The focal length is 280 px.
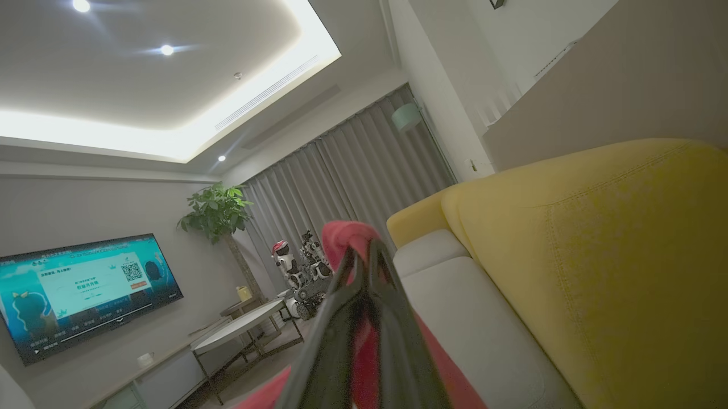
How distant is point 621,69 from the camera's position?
1.588 ft

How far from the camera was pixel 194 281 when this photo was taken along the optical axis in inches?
116.22

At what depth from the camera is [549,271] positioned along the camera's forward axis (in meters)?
0.422

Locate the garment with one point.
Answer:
[346, 233]

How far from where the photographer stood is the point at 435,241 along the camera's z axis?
2.192m

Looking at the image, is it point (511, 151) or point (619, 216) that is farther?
point (511, 151)

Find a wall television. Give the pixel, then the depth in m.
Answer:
(86, 290), 2.023 m

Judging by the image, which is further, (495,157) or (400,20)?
(400,20)

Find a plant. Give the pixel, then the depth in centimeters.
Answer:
(216,209), 336.2 centimeters

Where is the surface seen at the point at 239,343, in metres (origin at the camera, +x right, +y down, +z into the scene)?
(-1.244, 1.162, 2.758)

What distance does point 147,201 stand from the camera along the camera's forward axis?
9.625ft

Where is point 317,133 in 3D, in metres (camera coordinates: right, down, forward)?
(-0.644, -1.295, 3.843)

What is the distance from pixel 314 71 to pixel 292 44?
0.377 meters

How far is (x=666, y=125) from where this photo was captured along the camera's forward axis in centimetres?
44.7

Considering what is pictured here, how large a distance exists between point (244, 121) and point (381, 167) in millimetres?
1753

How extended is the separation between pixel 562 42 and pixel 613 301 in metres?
1.043

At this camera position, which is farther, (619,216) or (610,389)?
(610,389)

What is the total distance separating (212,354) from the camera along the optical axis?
7.989 feet

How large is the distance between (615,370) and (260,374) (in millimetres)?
2412

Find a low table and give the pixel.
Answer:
(244,329)

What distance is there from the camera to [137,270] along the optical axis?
2.447 metres
